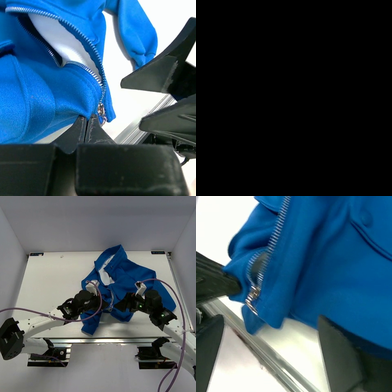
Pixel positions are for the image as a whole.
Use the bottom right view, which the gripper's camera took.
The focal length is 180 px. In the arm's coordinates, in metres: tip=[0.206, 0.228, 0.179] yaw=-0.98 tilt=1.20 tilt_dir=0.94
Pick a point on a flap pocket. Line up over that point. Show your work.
Flap pocket: pixel (388, 245)
Where the gripper would land: (345, 324)
Gap right in the picture ~ 0.075 m
Gap up in the picture ~ 0.078 m
Picture right, in the arm's axes = (cos(yaw), sin(yaw)) = (cos(-0.98), sin(-0.98)) = (0.557, -0.830)
Picture up, in the arm's axes = (-sin(yaw), cos(yaw)) = (0.830, 0.557)
Move = gap right * picture right + gap up * picture up = 0.075 * (0.557, -0.830) + 0.078 * (0.830, 0.557) = (0.107, -0.019) m
Goal = tip + move = (0.206, 0.228) + (0.107, -0.019) = (0.313, 0.209) m
Length of the move = sqrt(0.107**2 + (-0.019)**2) = 0.109 m
Lined up to begin with (within 0.02 m)? 0.109 >= 0.02, so no
